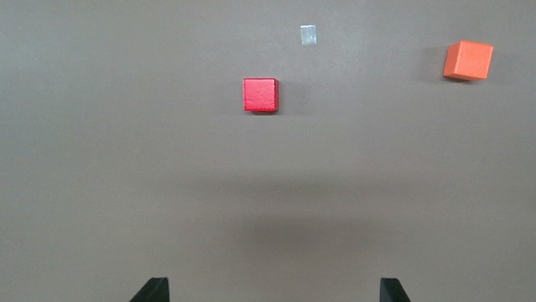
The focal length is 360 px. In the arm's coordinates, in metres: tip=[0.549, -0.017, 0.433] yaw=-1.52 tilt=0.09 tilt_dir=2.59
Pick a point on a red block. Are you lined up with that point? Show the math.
Red block: pixel (261, 90)
Spot straight below the gripper: (305, 145)
Offset right in the image ≈ -0.063 m
Offset up in the image ≈ 0.091 m
Image right, in the arm's axes = (cos(yaw), sin(yaw)) = (cos(-1.52), sin(-1.52)) = (0.051, -0.999)
Image up, in the arm's axes = (-sin(yaw), cos(yaw)) = (0.999, 0.051)
Move = offset right * image right + offset up * image up = -0.063 * (0.051, -0.999) + 0.091 * (0.999, 0.051) = (0.088, 0.068) m
Target = tip + move = (0.549, -0.017) + (0.088, 0.068) = (0.637, 0.051) m
Length of the move = sqrt(0.088^2 + 0.068^2) = 0.111 m
Lined up (within 0.02 m)? 0.111 >= 0.02, so no
